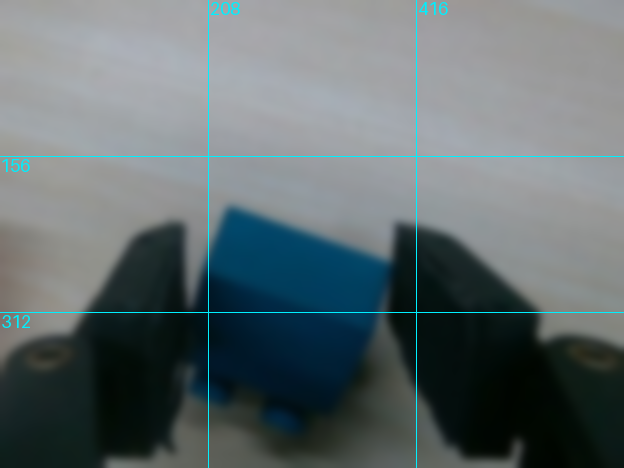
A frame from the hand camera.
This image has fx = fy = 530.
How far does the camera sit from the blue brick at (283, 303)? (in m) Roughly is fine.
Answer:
0.09m
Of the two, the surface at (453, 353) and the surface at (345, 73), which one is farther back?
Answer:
the surface at (345, 73)
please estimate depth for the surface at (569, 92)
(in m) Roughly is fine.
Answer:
0.15m
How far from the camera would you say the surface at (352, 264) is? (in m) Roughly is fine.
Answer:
0.09m
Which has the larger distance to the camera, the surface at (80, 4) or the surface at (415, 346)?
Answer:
the surface at (80, 4)
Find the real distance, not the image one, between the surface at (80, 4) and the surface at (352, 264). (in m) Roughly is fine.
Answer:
0.11m
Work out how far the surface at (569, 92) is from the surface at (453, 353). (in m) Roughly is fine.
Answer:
0.10m
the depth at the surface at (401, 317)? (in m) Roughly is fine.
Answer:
0.09m
